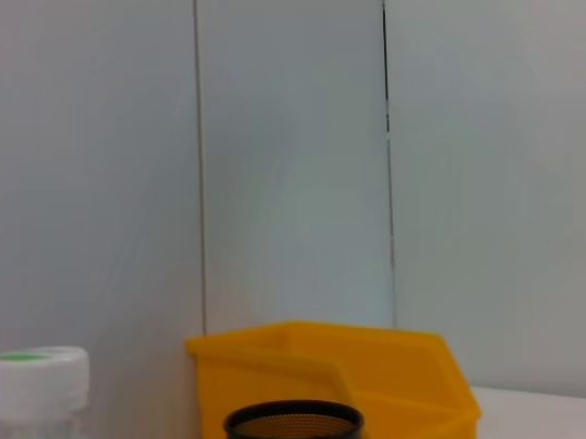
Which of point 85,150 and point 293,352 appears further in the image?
point 293,352

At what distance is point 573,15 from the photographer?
830mm

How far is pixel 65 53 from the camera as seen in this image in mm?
504

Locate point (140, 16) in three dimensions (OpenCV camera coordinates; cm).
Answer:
(-13.2, -17.6, 56.8)

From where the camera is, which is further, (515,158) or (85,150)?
(515,158)

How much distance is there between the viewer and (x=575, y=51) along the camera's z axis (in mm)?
829

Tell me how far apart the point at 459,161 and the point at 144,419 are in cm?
55.7

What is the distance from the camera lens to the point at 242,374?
1.803ft

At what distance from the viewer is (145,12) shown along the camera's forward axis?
0.573m

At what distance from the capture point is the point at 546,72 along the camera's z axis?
84.7 centimetres

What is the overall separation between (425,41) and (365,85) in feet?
0.369

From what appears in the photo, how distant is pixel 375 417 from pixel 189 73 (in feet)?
1.190

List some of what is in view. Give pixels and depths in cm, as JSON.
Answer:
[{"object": "pale grey wall", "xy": [286, 133], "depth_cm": 74.3}]

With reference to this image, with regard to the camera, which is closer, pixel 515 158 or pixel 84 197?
pixel 84 197

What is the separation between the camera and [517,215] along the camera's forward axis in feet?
2.854

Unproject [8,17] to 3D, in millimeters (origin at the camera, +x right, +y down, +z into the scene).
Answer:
(-202, -143, 466)

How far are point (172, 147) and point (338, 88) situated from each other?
31.9 cm

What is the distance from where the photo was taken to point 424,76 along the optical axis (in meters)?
0.931
